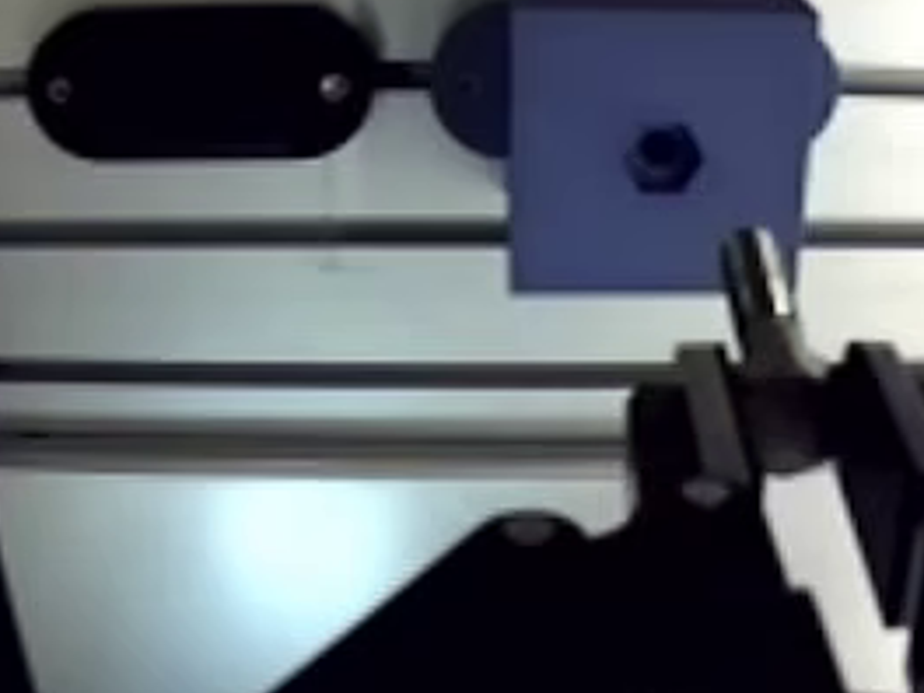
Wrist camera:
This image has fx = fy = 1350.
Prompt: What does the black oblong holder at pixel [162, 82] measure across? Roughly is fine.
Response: About 2 inches across.

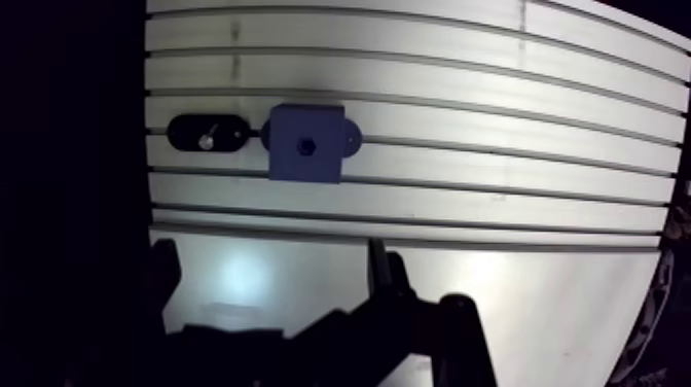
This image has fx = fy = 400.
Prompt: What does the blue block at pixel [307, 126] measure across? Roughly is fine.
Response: About 3 inches across.

